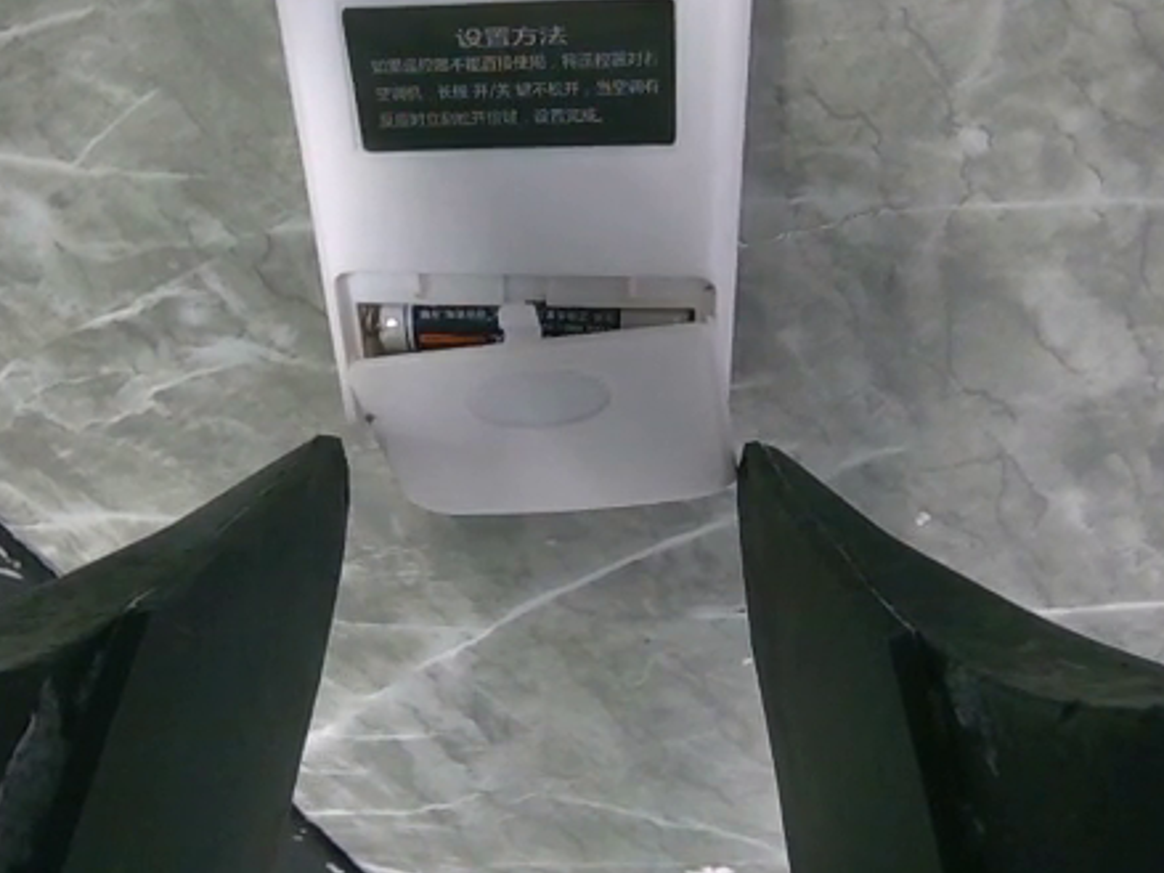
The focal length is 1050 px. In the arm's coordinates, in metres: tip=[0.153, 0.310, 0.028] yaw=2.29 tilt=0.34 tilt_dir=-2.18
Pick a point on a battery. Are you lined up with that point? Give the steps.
Battery: at (401, 330)
Where the gripper would land: (538, 461)
Gap right in the picture ≈ -0.017 m
Gap up in the picture ≈ 0.022 m
Picture right, in the arm's axes = (cos(yaw), sin(yaw)) = (cos(2.29), sin(2.29)) = (-0.659, 0.752)
Picture up, in the arm's axes = (-sin(yaw), cos(yaw)) = (-0.752, -0.659)
Move = gap right × picture right + gap up × picture up = -0.017 × (-0.659, 0.752) + 0.022 × (-0.752, -0.659) = (-0.005, -0.027) m
Goal = tip + move = (0.153, 0.310) + (-0.005, -0.027) = (0.148, 0.283) m
Length of the move = √((-0.005)² + (-0.027)²) = 0.027 m
Lined up (within 0.02 m)? 0.027 ≥ 0.02, so no
